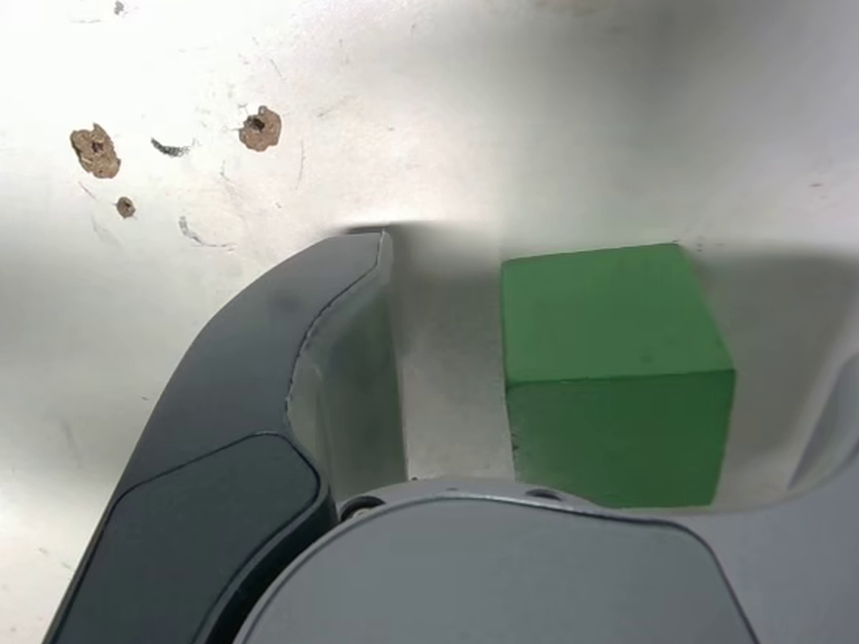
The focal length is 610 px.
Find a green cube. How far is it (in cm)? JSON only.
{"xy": [619, 371], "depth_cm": 10.6}
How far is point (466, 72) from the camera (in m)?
0.116
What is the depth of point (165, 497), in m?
0.070
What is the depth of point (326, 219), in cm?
14.0
